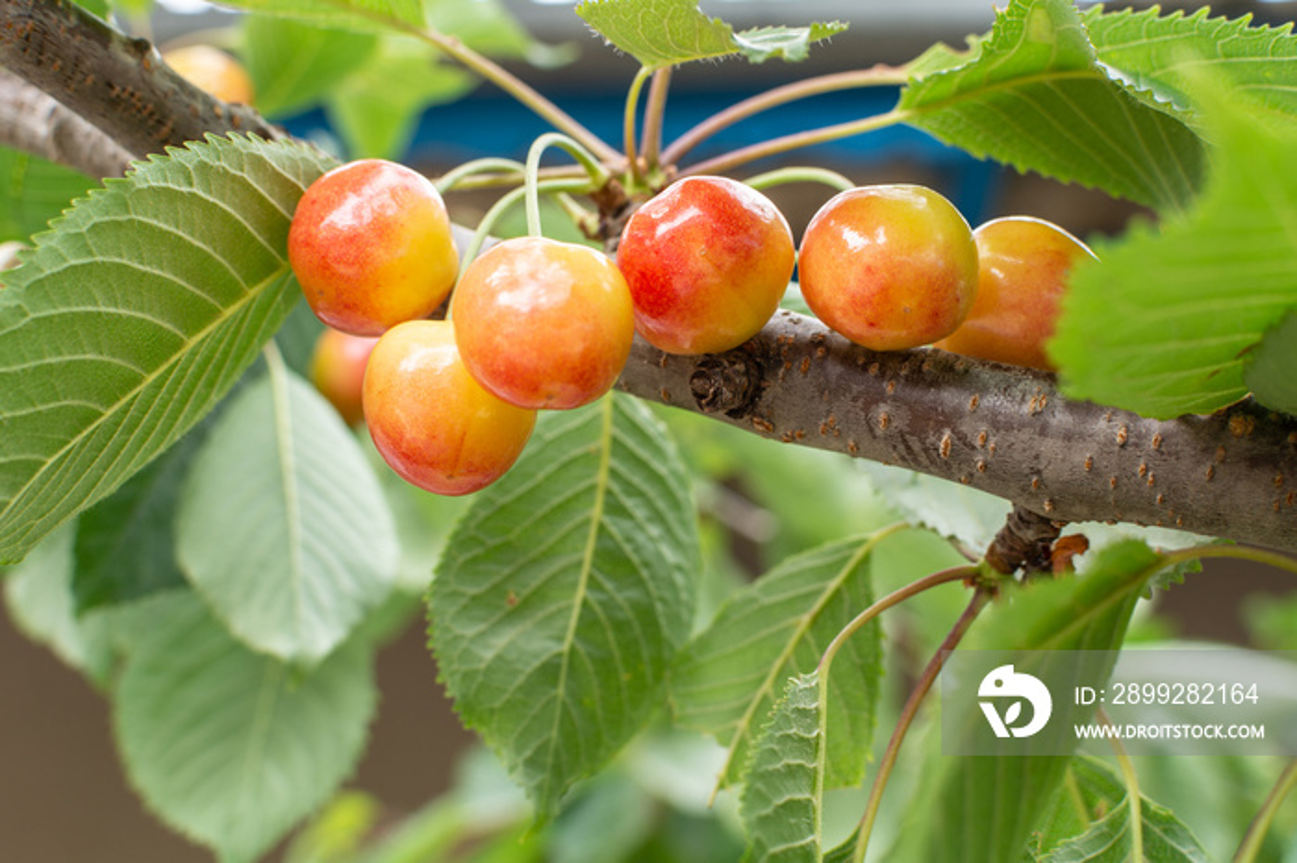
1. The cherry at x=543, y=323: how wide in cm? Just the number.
2.1
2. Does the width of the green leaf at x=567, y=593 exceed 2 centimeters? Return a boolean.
True
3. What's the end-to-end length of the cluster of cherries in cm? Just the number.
9.2
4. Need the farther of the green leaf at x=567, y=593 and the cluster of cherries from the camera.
green leaf
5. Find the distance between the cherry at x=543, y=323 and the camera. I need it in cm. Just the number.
15.3
